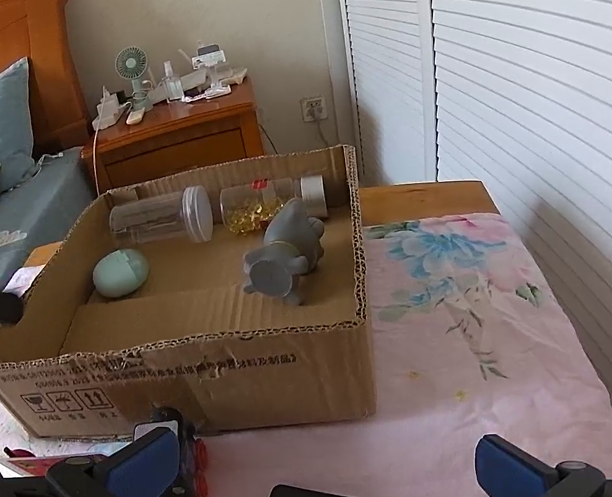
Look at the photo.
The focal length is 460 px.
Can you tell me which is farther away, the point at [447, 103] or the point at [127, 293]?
Between the point at [447, 103] and the point at [127, 293], the one lying at greater depth is the point at [447, 103].
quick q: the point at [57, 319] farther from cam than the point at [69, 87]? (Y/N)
N
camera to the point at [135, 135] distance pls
The range from the camera to the point at [135, 135] is 112 centimeters.
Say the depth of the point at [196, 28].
The point at [196, 28] is at a depth of 135 centimeters.
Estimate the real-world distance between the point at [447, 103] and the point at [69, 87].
The distance of the point at [447, 103] from the point at [69, 87] is about 106 centimeters.
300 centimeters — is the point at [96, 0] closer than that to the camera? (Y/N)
Y
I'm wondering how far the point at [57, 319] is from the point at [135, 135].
Between the point at [135, 135] and the point at [57, 319], the distance is 89 centimeters.
